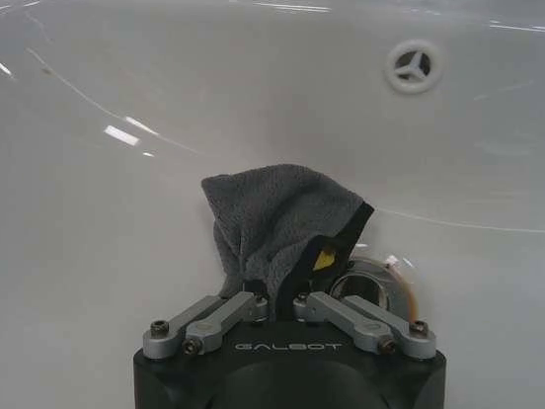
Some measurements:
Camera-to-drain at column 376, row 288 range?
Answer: 23.1 centimetres
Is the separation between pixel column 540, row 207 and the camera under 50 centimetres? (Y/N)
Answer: Y
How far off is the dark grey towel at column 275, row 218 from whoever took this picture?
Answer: 20.9 centimetres
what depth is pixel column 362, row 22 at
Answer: 19.6 centimetres
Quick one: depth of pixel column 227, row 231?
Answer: 20.5 centimetres
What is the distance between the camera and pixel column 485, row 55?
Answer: 18.6 centimetres
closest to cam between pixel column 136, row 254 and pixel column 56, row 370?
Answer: Pixel column 56, row 370
